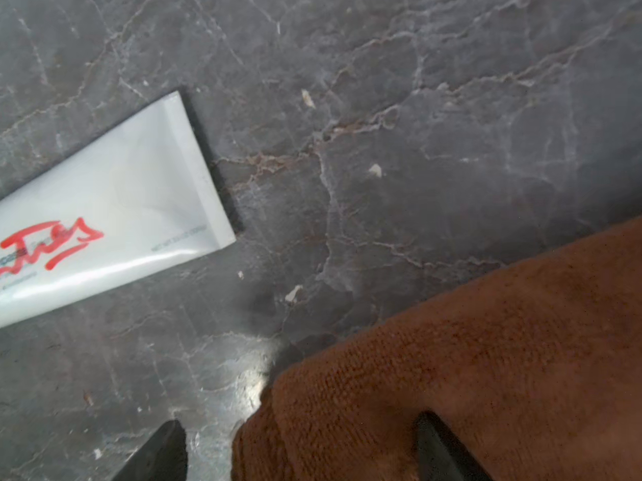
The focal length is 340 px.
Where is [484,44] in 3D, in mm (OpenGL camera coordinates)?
(46, 51, -103)

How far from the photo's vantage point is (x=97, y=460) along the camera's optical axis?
0.139 metres

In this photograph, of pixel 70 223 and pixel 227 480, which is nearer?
pixel 70 223

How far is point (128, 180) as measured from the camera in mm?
111

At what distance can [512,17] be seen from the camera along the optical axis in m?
0.102

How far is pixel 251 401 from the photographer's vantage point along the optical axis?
0.416 feet

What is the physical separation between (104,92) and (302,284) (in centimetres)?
9.3

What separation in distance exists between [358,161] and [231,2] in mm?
61

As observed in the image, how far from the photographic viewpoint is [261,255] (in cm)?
11.9

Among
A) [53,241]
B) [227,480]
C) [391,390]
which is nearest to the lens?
[391,390]

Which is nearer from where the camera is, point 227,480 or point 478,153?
point 478,153

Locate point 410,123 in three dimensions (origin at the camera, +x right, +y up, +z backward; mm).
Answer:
(27, 33, -108)

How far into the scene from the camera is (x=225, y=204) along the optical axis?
0.118 metres

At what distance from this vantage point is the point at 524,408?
8.9cm

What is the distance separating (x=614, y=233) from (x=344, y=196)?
75mm

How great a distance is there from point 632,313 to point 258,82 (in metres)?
0.119

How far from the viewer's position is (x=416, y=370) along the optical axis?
8.8 centimetres

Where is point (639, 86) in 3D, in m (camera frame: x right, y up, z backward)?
(0.086, 0.038, -0.101)

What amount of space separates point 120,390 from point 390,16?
16.0 cm

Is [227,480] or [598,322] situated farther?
[227,480]

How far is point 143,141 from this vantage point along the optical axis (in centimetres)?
11.1

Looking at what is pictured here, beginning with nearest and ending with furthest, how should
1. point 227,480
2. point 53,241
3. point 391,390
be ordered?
point 391,390 → point 53,241 → point 227,480

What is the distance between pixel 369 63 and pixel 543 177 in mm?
60
